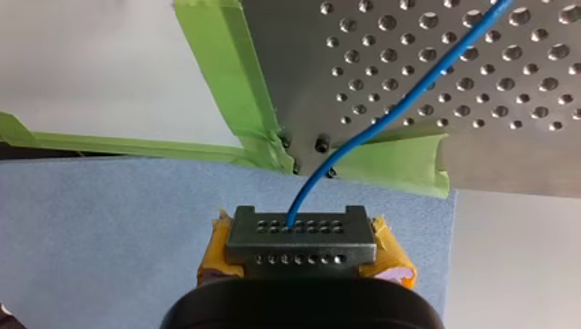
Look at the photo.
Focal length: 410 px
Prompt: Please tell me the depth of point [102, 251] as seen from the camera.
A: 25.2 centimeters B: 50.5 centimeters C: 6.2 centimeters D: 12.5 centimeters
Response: B

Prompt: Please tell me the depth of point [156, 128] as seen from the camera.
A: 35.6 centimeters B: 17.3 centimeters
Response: A

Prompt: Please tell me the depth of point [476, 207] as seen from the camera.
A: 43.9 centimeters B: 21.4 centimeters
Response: A

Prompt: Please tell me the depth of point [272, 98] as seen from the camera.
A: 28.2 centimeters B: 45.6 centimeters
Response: A

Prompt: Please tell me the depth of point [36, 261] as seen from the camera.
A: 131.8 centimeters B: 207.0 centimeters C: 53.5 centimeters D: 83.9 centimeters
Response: C

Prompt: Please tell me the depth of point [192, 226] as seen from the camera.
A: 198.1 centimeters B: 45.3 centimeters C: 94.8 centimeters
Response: B

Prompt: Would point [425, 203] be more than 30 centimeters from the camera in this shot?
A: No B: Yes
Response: B

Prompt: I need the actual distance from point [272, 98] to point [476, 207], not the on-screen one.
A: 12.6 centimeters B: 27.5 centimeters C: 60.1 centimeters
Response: B

